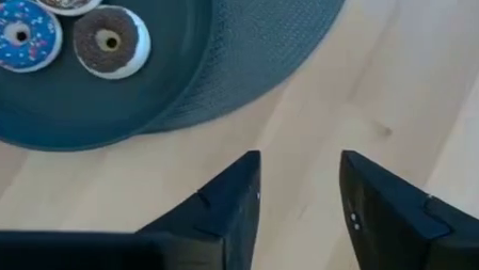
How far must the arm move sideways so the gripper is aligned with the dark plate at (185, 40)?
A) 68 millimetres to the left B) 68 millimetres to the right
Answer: A)
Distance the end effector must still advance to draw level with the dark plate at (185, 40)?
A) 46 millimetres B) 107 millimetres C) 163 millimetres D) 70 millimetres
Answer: C)
